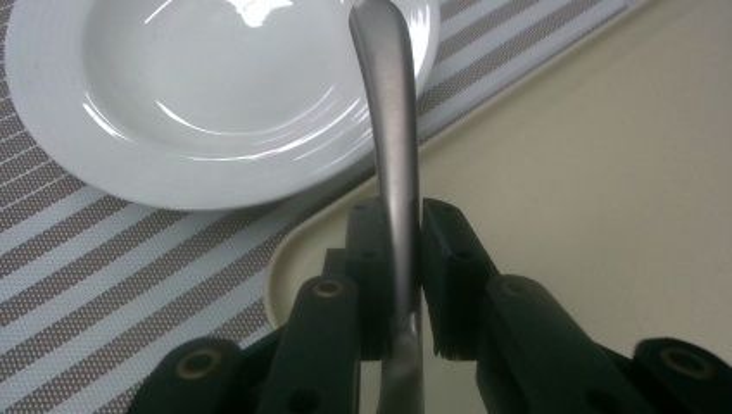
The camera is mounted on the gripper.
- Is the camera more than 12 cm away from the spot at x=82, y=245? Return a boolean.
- true
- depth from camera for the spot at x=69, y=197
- The spot at x=69, y=197 lies at roughly 19.0 cm from the camera.
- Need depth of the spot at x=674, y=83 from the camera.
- In camera coordinates, the spot at x=674, y=83 has a depth of 21.5 cm.
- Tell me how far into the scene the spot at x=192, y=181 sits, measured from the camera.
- The range from the camera to the spot at x=192, y=181 is 16.3 cm.
